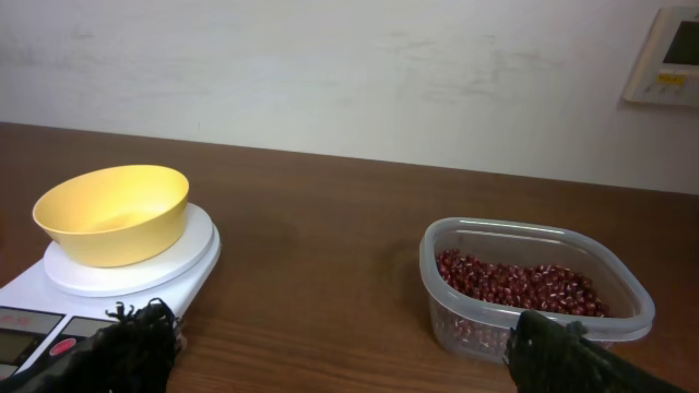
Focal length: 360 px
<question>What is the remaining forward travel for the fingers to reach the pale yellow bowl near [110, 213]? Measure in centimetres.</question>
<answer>24.6 cm in the pointing direction.</answer>
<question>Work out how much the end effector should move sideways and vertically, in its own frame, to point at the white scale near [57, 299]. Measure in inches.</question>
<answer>Go 9.3 in to the left and 4.9 in down.</answer>
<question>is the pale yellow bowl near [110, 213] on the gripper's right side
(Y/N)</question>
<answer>N.</answer>
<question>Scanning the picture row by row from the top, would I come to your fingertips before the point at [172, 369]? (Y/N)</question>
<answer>Y.</answer>
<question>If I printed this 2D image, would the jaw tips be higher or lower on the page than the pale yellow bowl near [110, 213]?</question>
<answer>The jaw tips are lower in the 2D image.</answer>
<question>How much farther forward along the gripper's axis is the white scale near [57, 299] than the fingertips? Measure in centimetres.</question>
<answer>15.2 cm along the approach axis.</answer>
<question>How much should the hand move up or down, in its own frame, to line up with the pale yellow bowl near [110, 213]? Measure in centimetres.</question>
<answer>Go 9.4 cm down.</answer>
